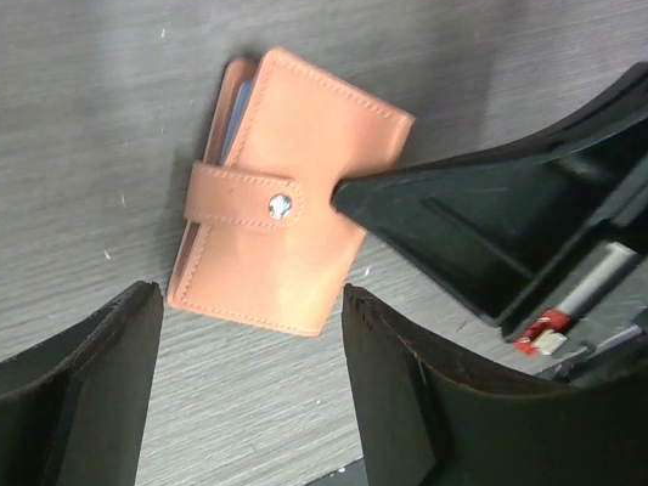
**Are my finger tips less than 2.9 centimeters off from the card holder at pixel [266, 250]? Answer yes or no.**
no

